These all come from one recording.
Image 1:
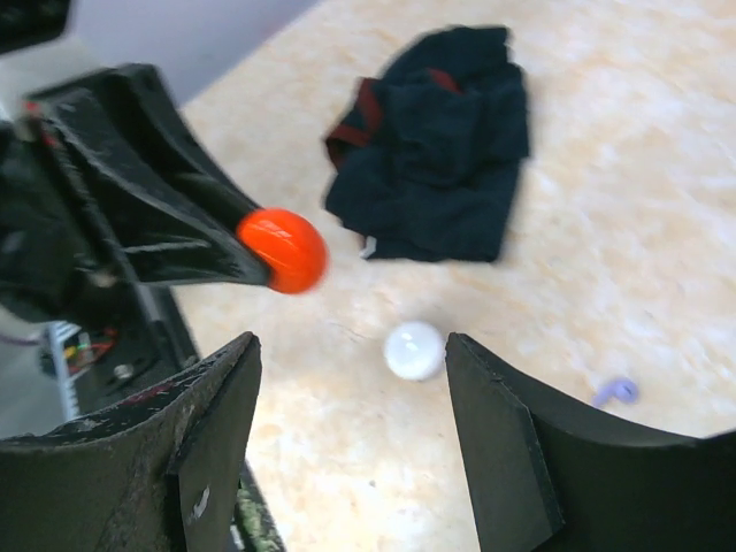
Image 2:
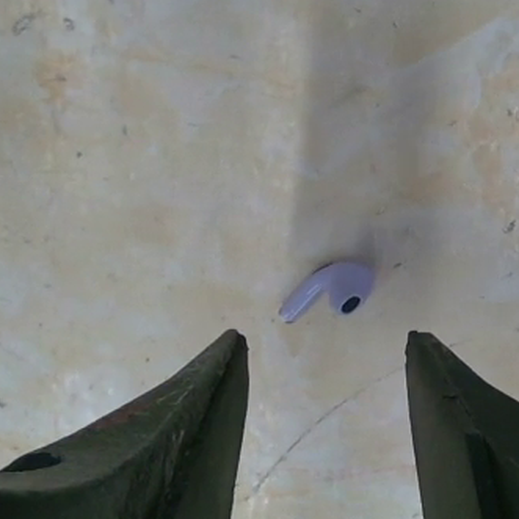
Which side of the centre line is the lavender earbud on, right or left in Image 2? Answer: Right.
